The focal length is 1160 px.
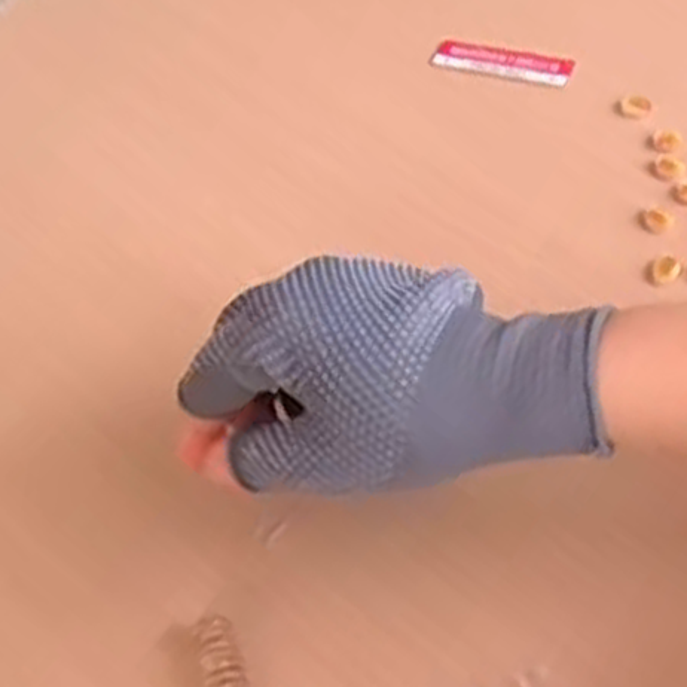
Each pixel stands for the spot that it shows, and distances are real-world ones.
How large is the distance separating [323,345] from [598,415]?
0.287ft

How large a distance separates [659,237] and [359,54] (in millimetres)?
194

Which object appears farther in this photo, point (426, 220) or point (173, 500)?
point (426, 220)

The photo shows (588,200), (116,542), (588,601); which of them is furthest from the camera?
(588,200)

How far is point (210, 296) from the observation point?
0.511m

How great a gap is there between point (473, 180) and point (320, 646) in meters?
0.226

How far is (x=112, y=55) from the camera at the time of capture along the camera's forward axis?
0.627 m

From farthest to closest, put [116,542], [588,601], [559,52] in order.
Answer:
1. [559,52]
2. [116,542]
3. [588,601]

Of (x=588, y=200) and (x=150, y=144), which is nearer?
(x=588, y=200)

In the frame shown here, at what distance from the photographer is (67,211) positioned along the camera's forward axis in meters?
0.557

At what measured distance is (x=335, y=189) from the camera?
1.765ft

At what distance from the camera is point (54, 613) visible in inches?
17.06

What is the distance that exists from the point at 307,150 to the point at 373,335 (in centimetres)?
21.5

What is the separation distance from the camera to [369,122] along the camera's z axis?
1.827ft

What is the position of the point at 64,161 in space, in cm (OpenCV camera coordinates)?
(-13.2, -8.8, 58.0)

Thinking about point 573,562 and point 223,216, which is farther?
point 223,216

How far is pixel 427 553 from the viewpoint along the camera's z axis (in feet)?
1.359

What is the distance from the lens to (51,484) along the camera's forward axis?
18.29 inches

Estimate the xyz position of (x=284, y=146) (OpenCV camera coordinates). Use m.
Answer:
(-0.027, -0.094, 0.561)

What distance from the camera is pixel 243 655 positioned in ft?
1.323

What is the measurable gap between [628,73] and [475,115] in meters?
0.079

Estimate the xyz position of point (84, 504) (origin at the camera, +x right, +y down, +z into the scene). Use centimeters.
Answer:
(-9.7, 6.1, 45.6)

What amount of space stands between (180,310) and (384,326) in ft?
0.548
